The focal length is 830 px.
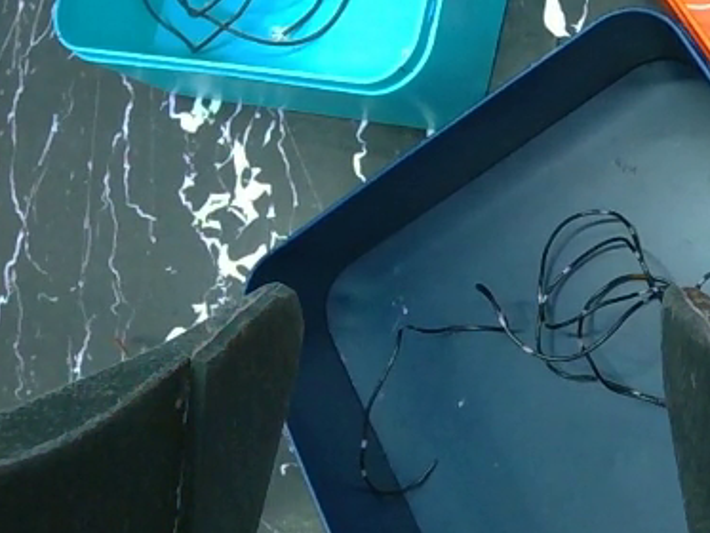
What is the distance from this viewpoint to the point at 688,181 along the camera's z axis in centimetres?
28.2

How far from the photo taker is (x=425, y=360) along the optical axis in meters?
0.33

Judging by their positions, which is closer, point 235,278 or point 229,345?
point 229,345

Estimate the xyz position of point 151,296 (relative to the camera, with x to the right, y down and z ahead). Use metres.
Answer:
(-0.092, 0.013, 0.412)

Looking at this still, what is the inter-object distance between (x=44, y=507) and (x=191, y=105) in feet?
1.16

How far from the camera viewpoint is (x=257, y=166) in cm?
38.8

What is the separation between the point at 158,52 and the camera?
42.2 cm

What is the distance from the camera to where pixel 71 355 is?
0.43 metres

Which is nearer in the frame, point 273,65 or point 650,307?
point 650,307

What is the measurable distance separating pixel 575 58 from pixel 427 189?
80 mm

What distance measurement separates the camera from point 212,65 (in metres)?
0.33

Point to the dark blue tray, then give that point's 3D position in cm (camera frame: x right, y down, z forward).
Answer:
(623, 503), at (9.5, 8.4, 28.6)

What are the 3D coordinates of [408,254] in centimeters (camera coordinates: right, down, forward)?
(2.3, -0.5, 33.9)

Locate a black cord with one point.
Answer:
(585, 303)

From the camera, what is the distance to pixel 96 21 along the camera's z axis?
1.292ft

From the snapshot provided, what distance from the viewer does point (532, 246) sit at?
312 mm

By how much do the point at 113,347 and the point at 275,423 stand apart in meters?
0.30

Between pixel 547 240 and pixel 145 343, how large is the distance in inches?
7.91

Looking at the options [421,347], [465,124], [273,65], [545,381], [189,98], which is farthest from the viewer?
[189,98]
